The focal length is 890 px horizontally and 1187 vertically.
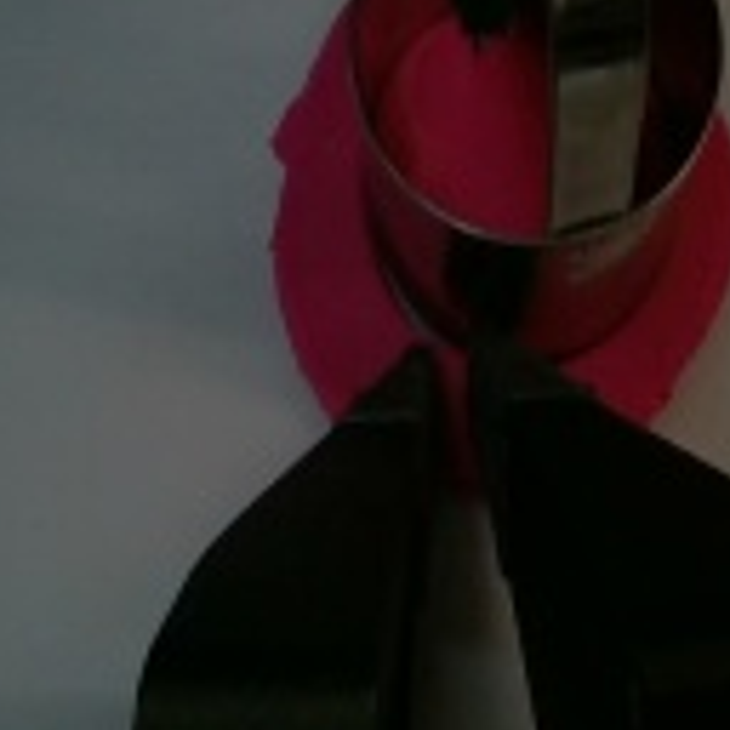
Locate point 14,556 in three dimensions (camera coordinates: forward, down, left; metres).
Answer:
(0.144, 0.022, 0.054)

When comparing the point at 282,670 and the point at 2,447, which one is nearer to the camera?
the point at 282,670

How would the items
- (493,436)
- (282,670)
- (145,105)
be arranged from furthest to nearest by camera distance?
(145,105), (493,436), (282,670)

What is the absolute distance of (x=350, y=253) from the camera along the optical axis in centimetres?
13.9

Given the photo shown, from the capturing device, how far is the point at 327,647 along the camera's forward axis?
76 millimetres

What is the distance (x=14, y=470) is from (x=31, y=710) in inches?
1.11

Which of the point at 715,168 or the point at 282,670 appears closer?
the point at 282,670

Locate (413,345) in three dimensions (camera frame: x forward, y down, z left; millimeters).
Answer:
(134, -2, -7)

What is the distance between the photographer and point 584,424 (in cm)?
11.1

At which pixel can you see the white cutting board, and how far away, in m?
(37, 99), 0.167 m

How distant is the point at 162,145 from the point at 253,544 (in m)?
0.09

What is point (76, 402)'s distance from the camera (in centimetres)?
15.0

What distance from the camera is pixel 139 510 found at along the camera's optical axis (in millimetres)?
145

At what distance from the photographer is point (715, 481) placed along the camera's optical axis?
0.305 feet

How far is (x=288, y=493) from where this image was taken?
0.10m

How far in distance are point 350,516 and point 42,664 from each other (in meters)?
0.07

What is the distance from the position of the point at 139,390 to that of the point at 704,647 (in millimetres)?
102

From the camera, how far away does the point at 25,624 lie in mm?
141

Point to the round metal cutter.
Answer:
[556, 270]
